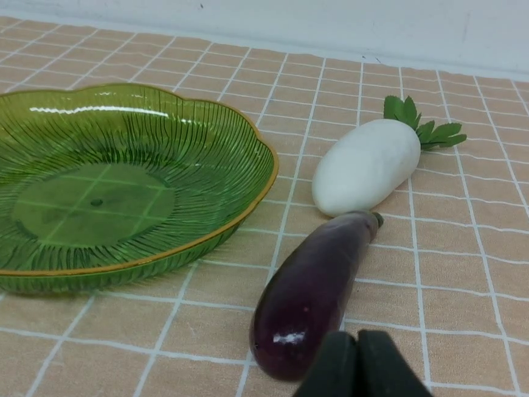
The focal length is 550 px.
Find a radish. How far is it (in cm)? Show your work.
Location: (368, 162)
Edge pixels: (360, 126), (401, 182)
Apparent size = sqrt((401 - 360)**2 + (182 - 126)**2) = 69 px
Real size ~ 5.6 cm
Depth = focal length * real size / apparent size = 550 * 5.6 / 69 = 44.6 cm
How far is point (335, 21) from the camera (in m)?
0.725
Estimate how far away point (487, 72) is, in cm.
74.6
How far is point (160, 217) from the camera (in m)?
0.394
